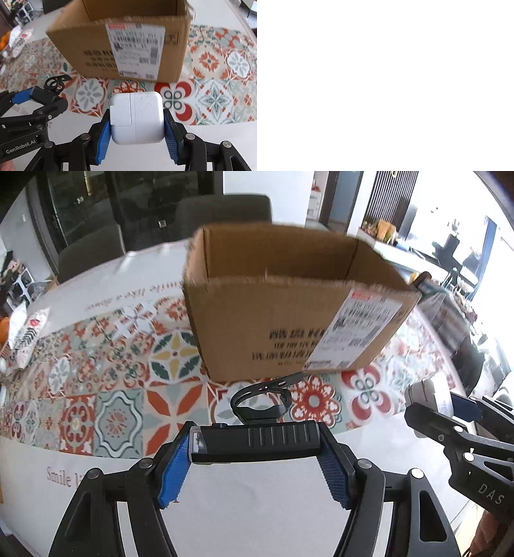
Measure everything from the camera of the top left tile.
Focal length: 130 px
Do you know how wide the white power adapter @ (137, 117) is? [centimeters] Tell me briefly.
To fit around the white power adapter @ (137, 117), the fingers should spread 4.3 cm.
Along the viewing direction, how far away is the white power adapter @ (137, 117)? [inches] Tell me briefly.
The distance from the camera to the white power adapter @ (137, 117) is 3.8 in.
